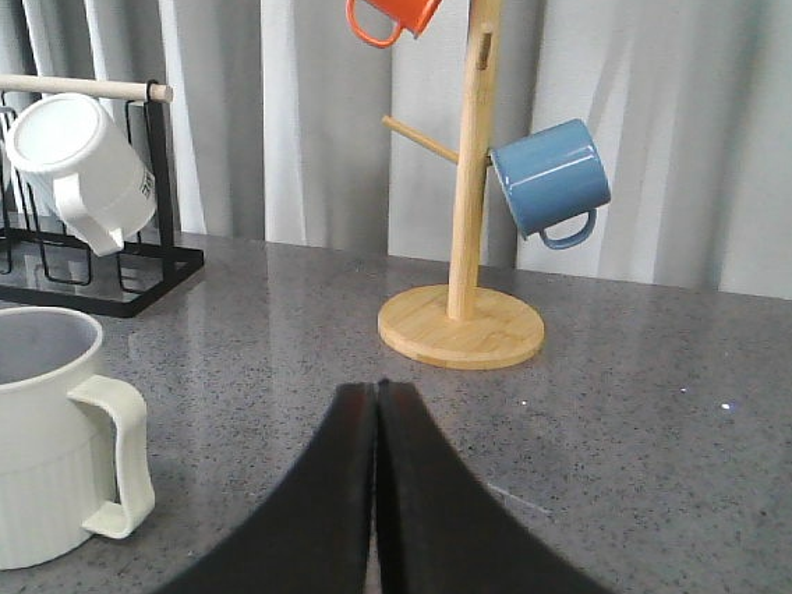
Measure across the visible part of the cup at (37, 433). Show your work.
True size ≈ 12.1 cm
Edge pixels: (26, 307), (49, 558)
Size in the image = √((49 - 26)² + (558 - 307)²) = 252 px
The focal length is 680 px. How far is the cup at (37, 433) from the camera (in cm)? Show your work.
Distance = focal length · true size / size in the image = 680 · 12.1 / 252 = 32.7 cm
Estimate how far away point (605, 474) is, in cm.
39.4
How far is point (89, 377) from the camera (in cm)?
31.0
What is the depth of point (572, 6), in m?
0.588
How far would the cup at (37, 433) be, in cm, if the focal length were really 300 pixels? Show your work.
Distance = focal length · true size / size in the image = 300 · 12.1 / 252 = 14.4 cm
